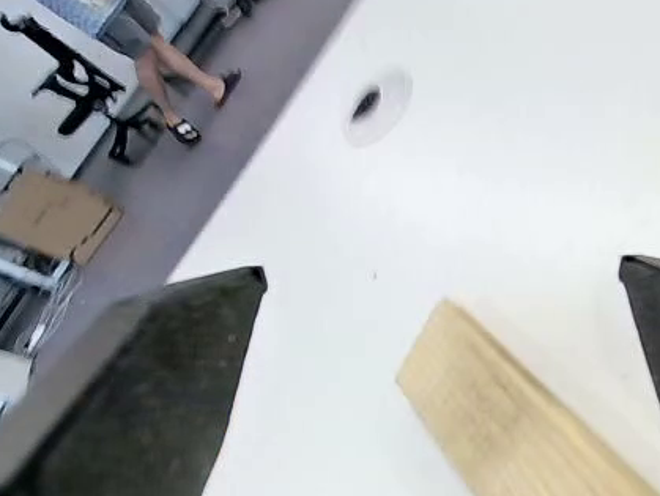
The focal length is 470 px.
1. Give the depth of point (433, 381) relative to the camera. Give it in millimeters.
189 mm.
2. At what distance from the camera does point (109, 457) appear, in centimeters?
6.1 cm.
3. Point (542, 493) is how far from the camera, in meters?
0.137 m.
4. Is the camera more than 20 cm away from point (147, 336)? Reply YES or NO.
NO.
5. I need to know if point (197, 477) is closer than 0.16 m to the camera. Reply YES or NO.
YES.
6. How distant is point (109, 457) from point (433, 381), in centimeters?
14.9 cm.
